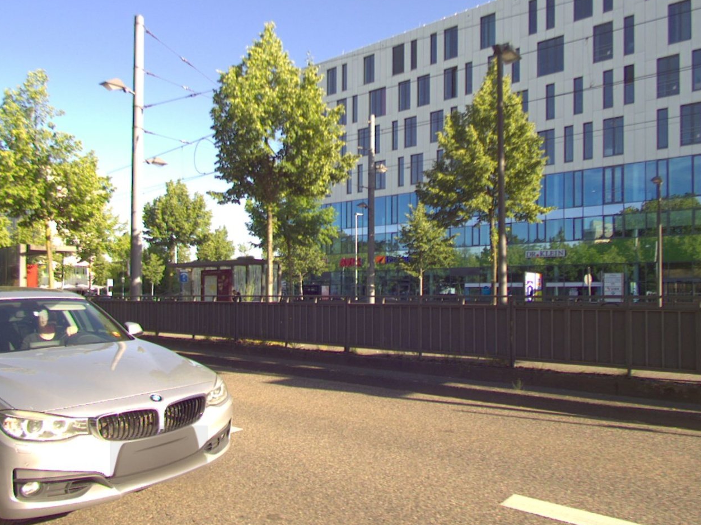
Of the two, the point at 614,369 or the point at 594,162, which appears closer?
the point at 614,369

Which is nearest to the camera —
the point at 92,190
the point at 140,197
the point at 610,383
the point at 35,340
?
the point at 35,340

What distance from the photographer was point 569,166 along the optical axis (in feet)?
143

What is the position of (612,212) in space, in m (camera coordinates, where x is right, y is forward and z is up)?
(18.61, 41.44, 3.44)

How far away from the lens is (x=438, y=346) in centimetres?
838

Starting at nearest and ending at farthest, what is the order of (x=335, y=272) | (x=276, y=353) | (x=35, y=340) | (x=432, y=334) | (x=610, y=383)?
1. (x=35, y=340)
2. (x=610, y=383)
3. (x=432, y=334)
4. (x=276, y=353)
5. (x=335, y=272)

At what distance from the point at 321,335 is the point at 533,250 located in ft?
125

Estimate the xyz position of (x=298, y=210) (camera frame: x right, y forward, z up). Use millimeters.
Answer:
(-2442, 26127, 2362)

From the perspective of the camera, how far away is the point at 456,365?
8039 millimetres

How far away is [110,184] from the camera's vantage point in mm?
19247

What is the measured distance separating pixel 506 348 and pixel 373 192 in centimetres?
1671

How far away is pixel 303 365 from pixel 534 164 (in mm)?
13762

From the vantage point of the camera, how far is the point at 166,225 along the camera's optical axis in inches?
1253

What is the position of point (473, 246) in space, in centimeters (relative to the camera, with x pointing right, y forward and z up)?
(1029, 4803, 130)

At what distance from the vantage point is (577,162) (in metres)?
43.3

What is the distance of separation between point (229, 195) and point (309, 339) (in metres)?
3.85

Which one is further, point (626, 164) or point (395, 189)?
point (395, 189)

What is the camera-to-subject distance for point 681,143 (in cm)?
3938

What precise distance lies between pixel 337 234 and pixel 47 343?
23.1 m

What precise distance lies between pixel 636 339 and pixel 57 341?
6.33 metres

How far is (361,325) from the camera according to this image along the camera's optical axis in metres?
9.26

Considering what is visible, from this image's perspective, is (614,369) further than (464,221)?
No

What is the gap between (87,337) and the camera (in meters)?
5.24
